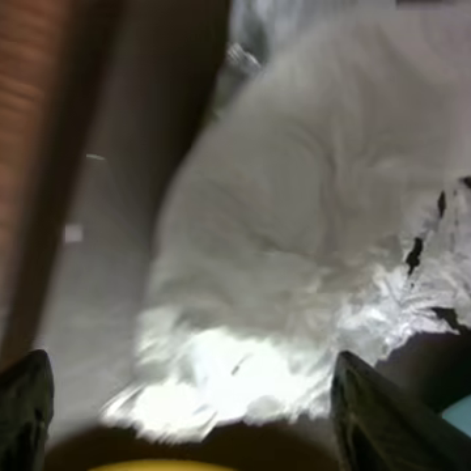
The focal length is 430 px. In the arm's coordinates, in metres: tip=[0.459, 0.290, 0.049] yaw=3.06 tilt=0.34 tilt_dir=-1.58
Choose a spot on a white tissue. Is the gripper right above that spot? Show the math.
White tissue: at (398, 100)
Going straight down, the gripper lands at: (191, 317)
Offset right in the image ≈ 0.068 m
Offset up in the image ≈ 0.075 m
Image right, in the arm's axes = (cos(yaw), sin(yaw)) = (cos(3.06), sin(3.06)) = (-0.997, 0.082)
Image up, in the arm's axes = (-sin(yaw), cos(yaw)) = (-0.082, -0.997)
Move = offset right × image right + offset up × image up = 0.068 × (-0.997, 0.082) + 0.075 × (-0.082, -0.997) = (-0.074, -0.069) m
Target = tip + move = (0.459, 0.290) + (-0.074, -0.069) = (0.385, 0.221) m
Length of the move = √((-0.074)² + (-0.069)²) = 0.101 m
Lined up (within 0.02 m)? 0.101 ≥ 0.02, so no
